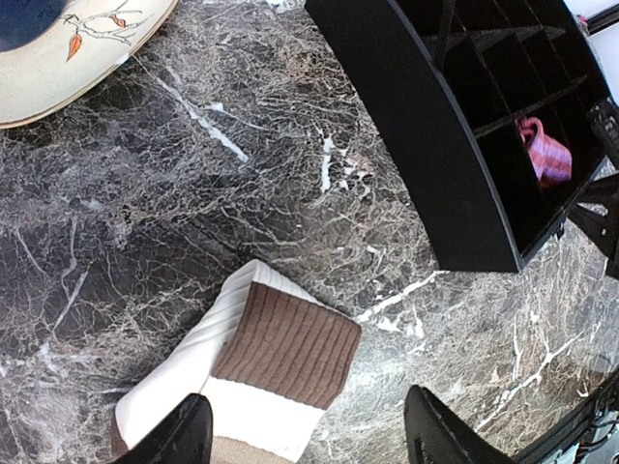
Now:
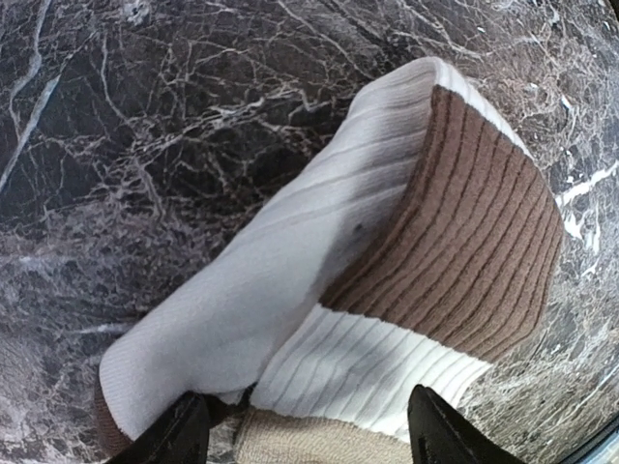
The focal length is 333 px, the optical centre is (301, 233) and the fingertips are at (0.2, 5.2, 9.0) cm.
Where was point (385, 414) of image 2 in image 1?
[261, 439]
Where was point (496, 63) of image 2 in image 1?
[309, 243]
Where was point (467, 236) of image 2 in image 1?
[277, 344]
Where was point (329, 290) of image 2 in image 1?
[213, 370]
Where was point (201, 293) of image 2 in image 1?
[163, 373]
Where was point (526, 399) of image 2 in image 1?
[384, 438]
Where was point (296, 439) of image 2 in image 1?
[214, 450]
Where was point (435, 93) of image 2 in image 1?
[251, 285]
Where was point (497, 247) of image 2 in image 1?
[301, 348]
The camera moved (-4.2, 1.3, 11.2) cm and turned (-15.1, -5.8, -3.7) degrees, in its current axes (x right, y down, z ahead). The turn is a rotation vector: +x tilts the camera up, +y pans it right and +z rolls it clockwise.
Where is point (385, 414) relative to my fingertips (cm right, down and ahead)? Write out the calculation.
Same point in image 1: (261, 439)
Lens distortion: too large to triangulate
Estimated depth ≈ 9.9 cm
Right of the camera ≈ 2.8 cm
Down from the camera ≈ 6.1 cm
From the fingertips = (right, down, depth) − fingertips = (2.8, 6.1, 9.9) − (0.2, 5.2, 9.0) = (2.6, 0.9, 0.9) cm
Would closing now pinch that exact spot? maybe
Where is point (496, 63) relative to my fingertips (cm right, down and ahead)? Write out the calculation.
Same point in image 1: (309, 243)
Lens distortion: too large to triangulate
Estimated depth ≈ 9.3 cm
Right of the camera ≈ 6.9 cm
Down from the camera ≈ -6.1 cm
From the fingertips = (right, down, depth) − fingertips = (6.9, -6.1, 9.3) − (0.2, 5.2, 9.0) = (6.7, -11.3, 0.3) cm
Would closing now pinch that exact spot? no
